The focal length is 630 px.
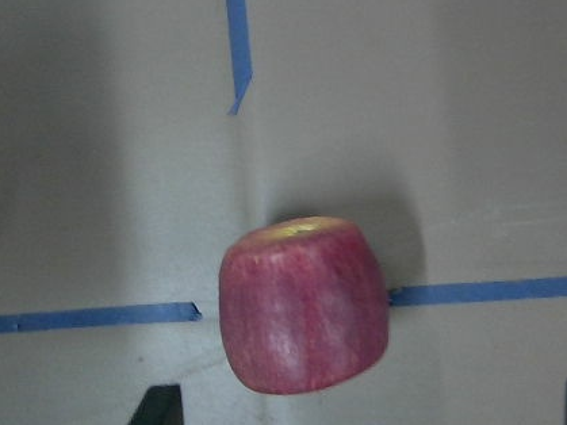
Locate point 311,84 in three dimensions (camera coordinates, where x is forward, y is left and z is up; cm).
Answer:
(31.2, -1.4, 6.4)

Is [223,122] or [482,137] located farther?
[223,122]

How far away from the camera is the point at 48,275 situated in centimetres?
34.8

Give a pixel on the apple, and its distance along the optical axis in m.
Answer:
[305, 306], 0.262 m

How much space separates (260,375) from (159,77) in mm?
158

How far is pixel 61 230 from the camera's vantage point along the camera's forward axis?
1.128 feet

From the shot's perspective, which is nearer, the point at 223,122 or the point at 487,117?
the point at 487,117

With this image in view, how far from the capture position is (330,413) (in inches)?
13.01

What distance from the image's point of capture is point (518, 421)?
12.37 inches

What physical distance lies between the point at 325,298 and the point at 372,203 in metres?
0.070

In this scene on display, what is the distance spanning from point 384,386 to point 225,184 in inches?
5.15

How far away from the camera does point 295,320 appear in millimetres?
262

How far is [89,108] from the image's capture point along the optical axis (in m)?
0.333

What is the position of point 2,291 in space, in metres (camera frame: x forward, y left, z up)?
(0.354, 0.152, -0.042)

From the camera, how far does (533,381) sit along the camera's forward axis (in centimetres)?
31.1

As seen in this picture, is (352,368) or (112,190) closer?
(352,368)

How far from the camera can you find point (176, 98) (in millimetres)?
324
